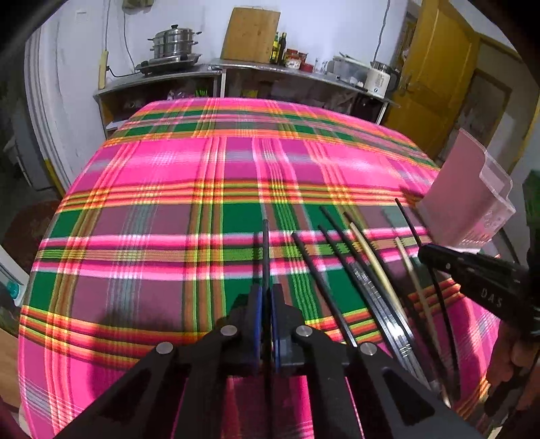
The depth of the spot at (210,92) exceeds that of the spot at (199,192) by 70.1 centimetres.
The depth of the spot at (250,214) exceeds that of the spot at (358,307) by 3.9 centimetres.
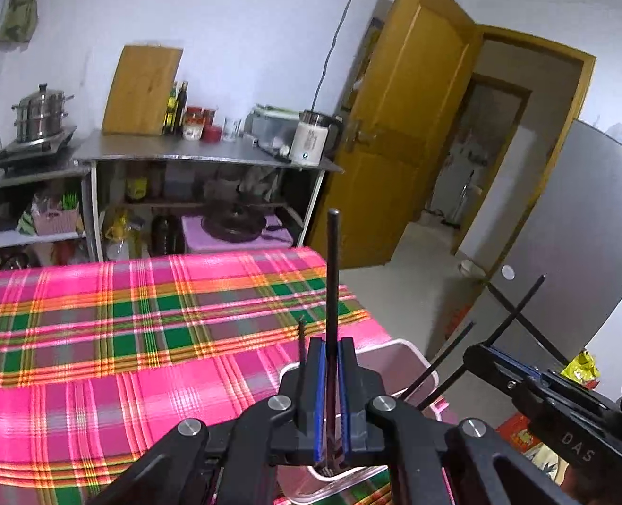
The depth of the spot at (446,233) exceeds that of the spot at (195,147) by 231.1 centimetres.
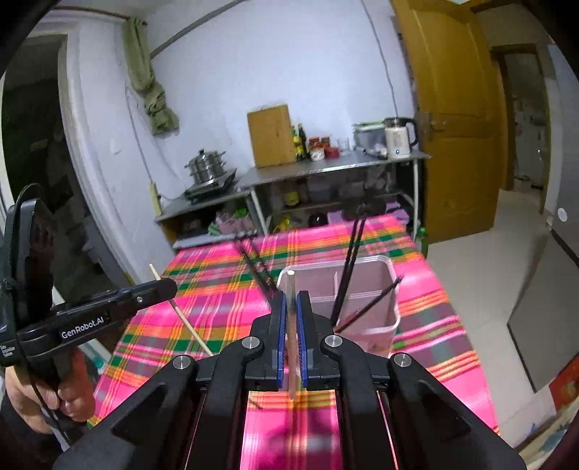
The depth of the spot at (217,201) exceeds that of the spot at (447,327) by 100.8 centimetres.
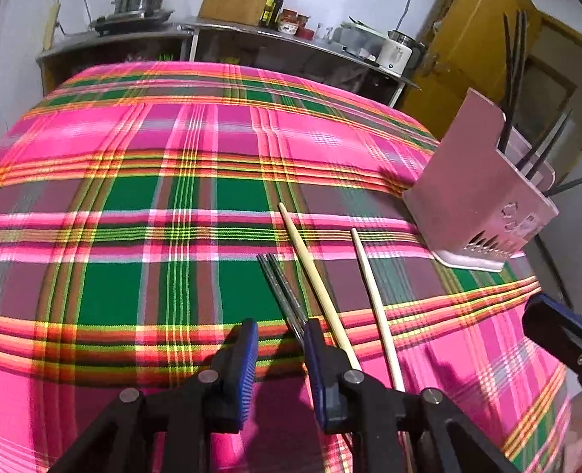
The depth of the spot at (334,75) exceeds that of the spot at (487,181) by 117.0 centimetres.
